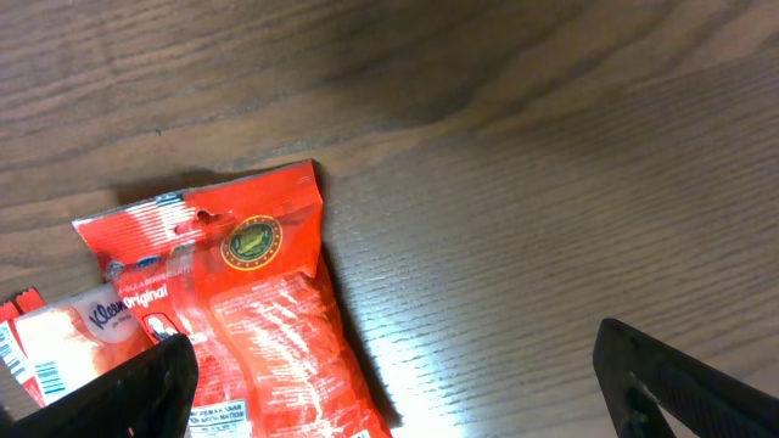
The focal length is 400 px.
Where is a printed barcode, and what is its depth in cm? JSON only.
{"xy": [46, 371], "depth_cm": 16.0}
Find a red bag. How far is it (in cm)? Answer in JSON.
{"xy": [207, 251], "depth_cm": 18.1}
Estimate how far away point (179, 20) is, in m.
0.196
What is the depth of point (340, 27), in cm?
19.5
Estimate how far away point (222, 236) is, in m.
0.185
